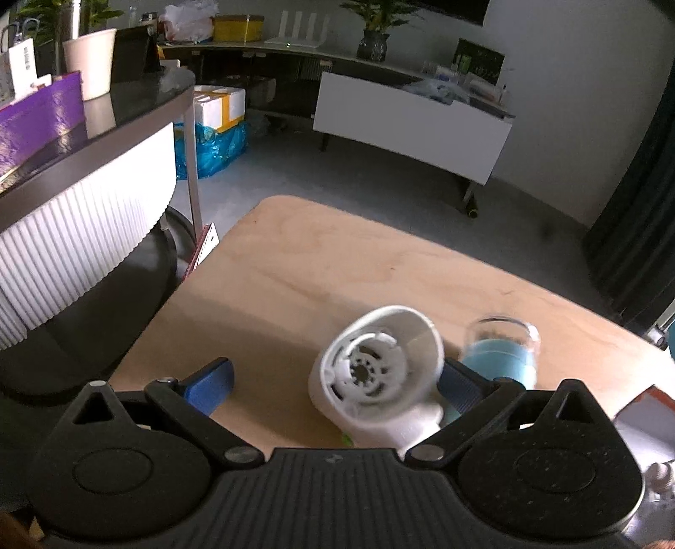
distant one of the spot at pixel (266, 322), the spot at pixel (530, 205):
the spot at pixel (530, 205)
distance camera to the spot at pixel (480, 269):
0.254 m
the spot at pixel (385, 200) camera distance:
1.039 m
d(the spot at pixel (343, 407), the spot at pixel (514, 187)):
1.522 m
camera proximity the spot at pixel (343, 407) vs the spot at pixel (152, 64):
the spot at pixel (343, 407)
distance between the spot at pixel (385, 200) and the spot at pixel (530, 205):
0.779 m
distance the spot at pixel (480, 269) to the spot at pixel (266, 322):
0.185 m
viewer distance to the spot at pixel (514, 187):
1.266 m
